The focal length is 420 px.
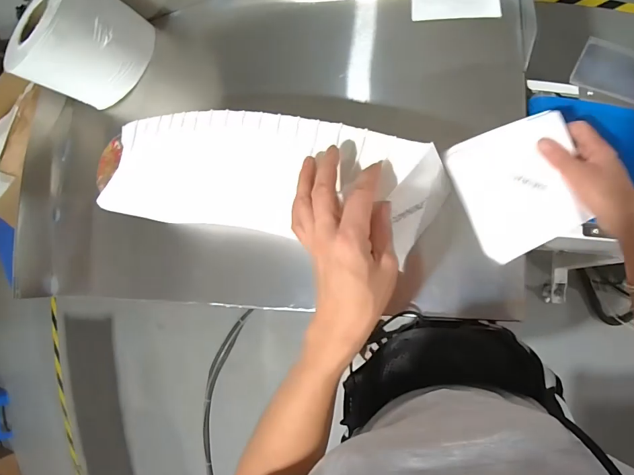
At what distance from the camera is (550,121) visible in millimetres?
330

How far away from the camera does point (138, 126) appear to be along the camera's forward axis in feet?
1.536

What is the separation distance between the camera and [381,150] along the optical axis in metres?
0.359

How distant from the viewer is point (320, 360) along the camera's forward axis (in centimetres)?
32.0

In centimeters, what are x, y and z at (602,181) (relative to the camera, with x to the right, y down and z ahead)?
(25.2, -6.1, 31.0)

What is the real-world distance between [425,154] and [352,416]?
29.0cm

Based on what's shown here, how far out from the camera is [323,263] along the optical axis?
31.8cm

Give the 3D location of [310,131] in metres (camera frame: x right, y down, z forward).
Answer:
(-0.010, -0.100, 0.383)

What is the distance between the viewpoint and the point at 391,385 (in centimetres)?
42.0

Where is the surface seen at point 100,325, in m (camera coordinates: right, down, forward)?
(-1.038, 0.347, 1.720)

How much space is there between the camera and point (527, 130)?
0.344m

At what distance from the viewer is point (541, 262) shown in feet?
3.775

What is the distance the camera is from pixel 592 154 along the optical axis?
1.054 feet

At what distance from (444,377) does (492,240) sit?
0.509 feet
